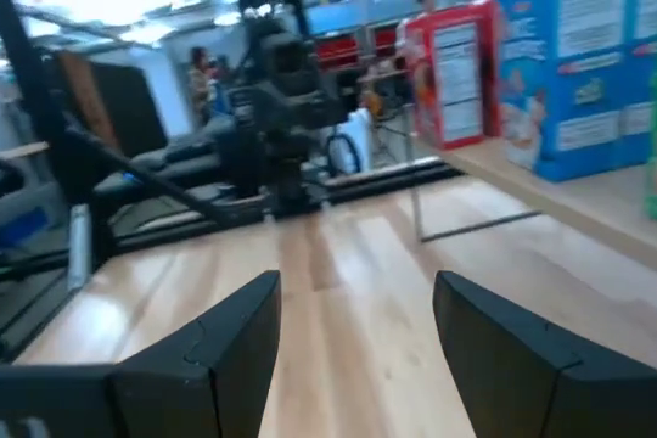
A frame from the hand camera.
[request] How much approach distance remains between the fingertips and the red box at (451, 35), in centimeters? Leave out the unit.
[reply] 27.8
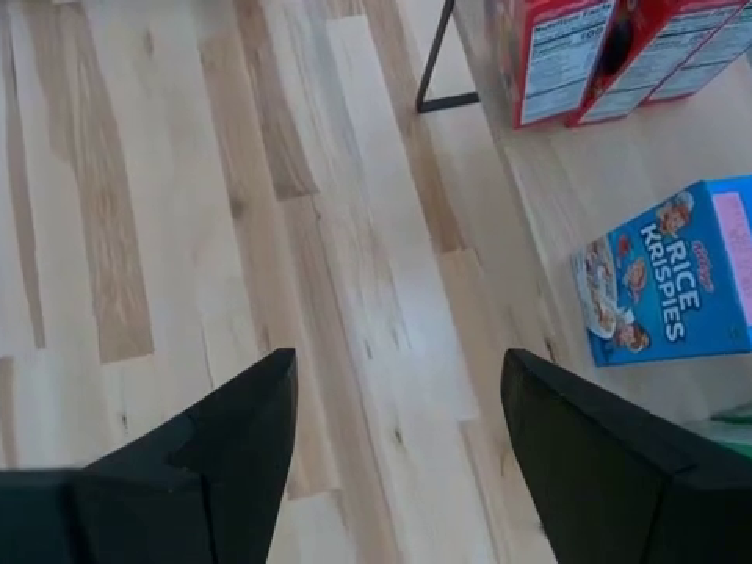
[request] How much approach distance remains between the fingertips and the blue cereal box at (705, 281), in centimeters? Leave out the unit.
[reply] 10.2
